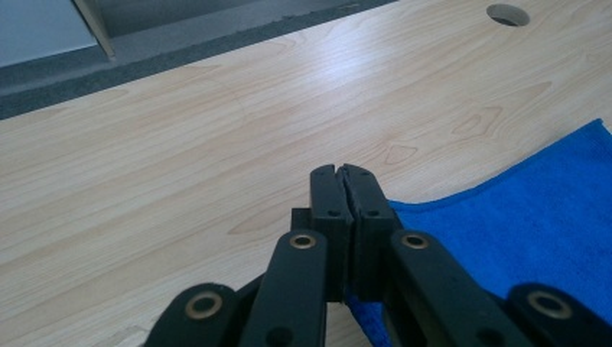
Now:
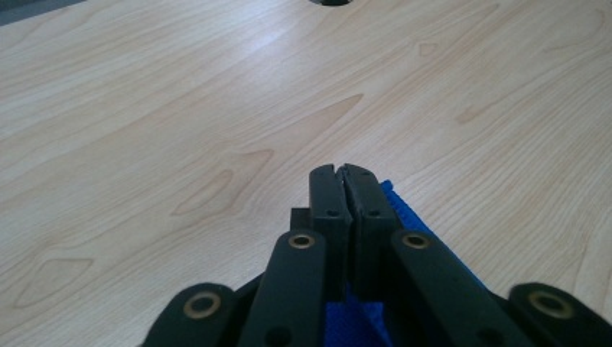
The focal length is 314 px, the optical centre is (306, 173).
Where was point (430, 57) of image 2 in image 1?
[596, 62]
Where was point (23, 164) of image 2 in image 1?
[358, 99]
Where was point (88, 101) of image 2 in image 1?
[380, 70]
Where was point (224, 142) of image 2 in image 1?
[469, 100]
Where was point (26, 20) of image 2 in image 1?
[325, 24]
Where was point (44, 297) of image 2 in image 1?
[397, 161]
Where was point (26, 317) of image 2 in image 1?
[393, 169]
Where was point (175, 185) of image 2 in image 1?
[448, 119]
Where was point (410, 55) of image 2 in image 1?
[580, 61]
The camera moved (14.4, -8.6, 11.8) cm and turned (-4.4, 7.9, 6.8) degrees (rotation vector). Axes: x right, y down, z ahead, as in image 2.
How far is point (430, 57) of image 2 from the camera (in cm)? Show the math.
In image 1: (596, 62)
Lens distortion: small
With the camera's turn undone = (596, 62) rotated by (4.4, -7.9, -6.8) degrees = (517, 18)
Parallax in x = 517 − 430 = 87 px
Pixels from centre = 517 − 306 = 211 px
Depth = (focal length × move right − pixels from centre × move ahead) / parallax = (314 × 14.4 − 211 × 11.8) / 87 = (4521.6 − 2489.8) / 87 = 2031.8 / 87 = 23.4 cm
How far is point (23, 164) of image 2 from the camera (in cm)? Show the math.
In image 1: (358, 99)
Lens distortion: small
With the camera's turn undone = (358, 99) rotated by (4.4, -7.9, -6.8) degrees = (304, 71)
Parallax in x = 304 − 23 = 281 px
Pixels from centre = 304 − 306 = -2 px
Depth = (focal length × move right − pixels from centre × move ahead) / parallax = (314 × 14.4 − (-2) × 11.8) / 281 = (4521.6 − (-23.6)) / 281 = 4545.2 / 281 = 16.2 cm
